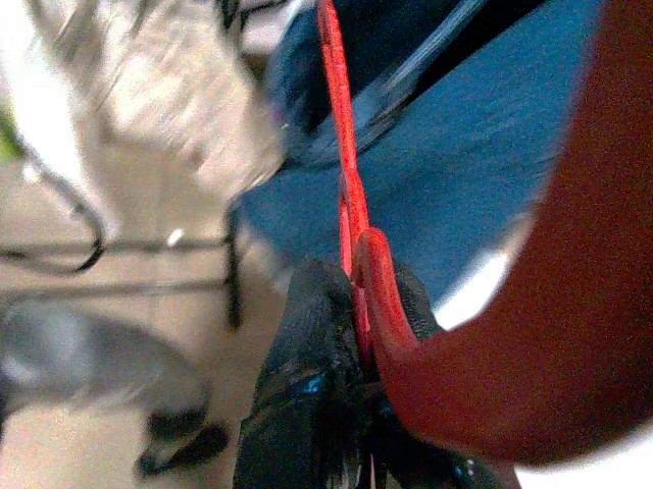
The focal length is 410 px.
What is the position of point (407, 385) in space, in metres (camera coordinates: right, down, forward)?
(0.012, 0.021, 0.061)

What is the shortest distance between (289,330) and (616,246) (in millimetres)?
46

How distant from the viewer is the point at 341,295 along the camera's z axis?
0.076 meters

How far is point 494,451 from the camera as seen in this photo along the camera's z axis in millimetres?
51

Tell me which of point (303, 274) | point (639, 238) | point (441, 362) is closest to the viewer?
point (639, 238)

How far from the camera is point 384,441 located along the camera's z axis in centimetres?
6.1

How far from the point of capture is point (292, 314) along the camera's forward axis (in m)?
0.072

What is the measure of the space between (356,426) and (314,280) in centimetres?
2.7

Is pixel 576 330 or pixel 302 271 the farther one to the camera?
pixel 302 271

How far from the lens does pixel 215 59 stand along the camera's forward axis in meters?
0.540

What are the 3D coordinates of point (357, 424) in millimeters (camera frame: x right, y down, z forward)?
(5, 27, 61)

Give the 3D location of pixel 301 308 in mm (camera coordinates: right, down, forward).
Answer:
(-4, 12, 71)

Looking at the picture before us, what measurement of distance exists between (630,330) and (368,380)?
39 millimetres

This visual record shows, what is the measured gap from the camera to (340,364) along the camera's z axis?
6.2 centimetres

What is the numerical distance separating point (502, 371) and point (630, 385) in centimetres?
1.3

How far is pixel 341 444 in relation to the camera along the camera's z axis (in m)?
0.059

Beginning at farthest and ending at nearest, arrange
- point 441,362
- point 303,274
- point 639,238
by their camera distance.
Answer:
1. point 303,274
2. point 441,362
3. point 639,238

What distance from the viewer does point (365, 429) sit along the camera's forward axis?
6.1 centimetres

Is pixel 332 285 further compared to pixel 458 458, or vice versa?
pixel 332 285

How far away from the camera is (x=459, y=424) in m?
0.054

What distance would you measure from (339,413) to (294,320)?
0.055ft

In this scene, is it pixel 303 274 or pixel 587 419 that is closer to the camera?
pixel 587 419
